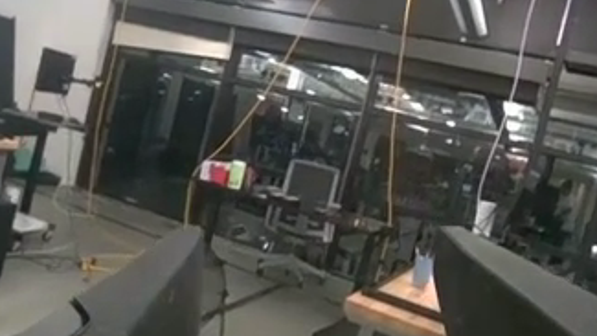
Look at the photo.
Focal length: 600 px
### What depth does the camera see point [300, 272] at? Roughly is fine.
approximately 521 cm

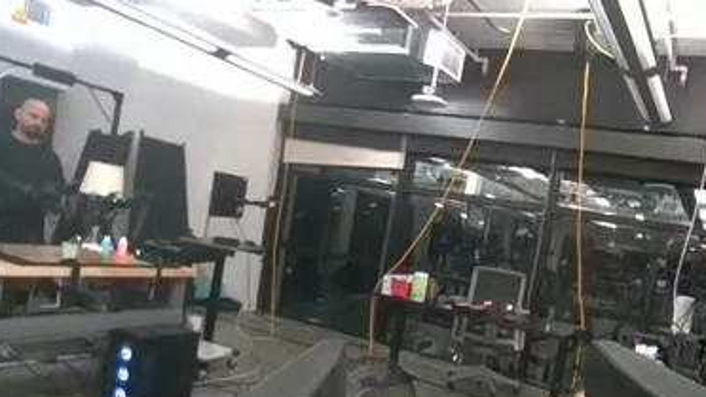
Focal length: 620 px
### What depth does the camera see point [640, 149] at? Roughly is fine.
approximately 460 cm

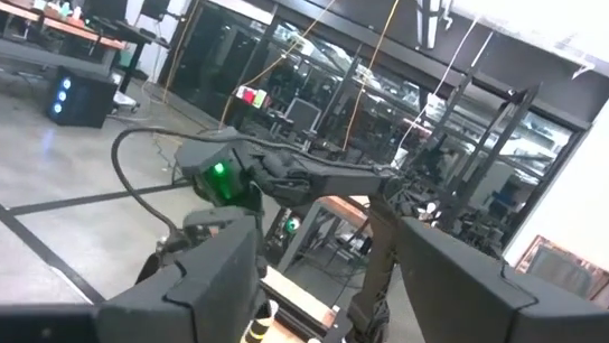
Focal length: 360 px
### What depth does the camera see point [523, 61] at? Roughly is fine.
approximately 412 cm

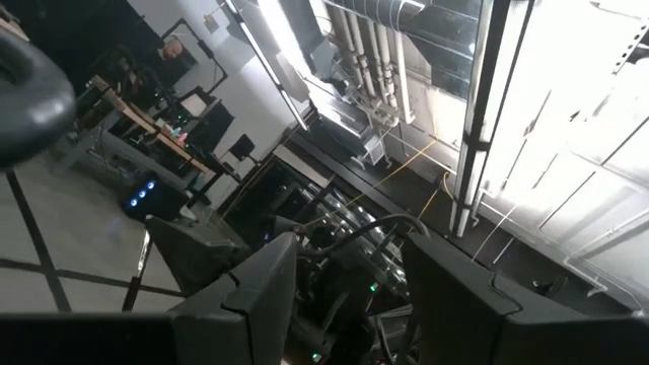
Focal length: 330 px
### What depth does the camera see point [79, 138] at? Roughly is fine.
approximately 300 cm

